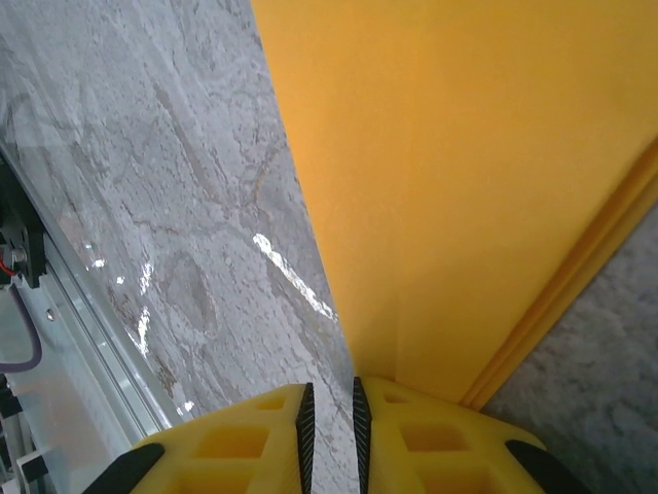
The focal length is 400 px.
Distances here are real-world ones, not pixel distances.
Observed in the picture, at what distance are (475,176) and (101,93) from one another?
0.158 m

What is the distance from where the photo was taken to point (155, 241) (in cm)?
15.7

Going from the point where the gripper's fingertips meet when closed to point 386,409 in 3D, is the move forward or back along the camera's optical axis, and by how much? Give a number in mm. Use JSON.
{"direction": "back", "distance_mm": 19}

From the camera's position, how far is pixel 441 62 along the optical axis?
0.065 meters

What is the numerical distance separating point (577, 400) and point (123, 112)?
6.43 inches

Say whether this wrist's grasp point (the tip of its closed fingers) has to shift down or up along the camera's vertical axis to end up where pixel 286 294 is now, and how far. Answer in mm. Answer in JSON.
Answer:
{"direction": "up", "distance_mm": 23}

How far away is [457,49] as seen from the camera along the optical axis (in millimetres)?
63

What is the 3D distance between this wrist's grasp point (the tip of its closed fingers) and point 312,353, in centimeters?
1.6

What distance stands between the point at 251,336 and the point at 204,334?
1.23 inches

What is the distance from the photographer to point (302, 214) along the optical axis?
0.316 ft

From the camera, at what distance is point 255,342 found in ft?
0.406

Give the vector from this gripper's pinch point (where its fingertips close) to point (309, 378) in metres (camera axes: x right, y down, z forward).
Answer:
(-0.007, 0.000, 0.016)

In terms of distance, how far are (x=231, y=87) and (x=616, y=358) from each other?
0.100 metres

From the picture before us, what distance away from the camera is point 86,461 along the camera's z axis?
0.372 metres

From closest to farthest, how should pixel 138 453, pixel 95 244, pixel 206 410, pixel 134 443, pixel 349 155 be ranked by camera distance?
pixel 138 453 → pixel 349 155 → pixel 206 410 → pixel 95 244 → pixel 134 443

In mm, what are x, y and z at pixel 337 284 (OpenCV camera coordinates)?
(2, 8, 92)

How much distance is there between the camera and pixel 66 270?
26.3 centimetres

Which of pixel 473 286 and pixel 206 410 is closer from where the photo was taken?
pixel 473 286

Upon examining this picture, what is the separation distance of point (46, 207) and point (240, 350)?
21.4cm

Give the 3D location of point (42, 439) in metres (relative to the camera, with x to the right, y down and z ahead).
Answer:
(-0.413, 0.276, 0.570)

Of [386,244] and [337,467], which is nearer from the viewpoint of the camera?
[386,244]

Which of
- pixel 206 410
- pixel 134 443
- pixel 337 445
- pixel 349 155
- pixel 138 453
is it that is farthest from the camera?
pixel 134 443

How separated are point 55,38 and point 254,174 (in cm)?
14.9

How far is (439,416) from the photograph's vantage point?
7.1 cm

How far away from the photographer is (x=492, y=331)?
0.226 ft

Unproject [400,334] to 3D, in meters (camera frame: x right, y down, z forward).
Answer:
(0.014, 0.018, 0.083)

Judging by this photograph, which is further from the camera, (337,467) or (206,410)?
(206,410)
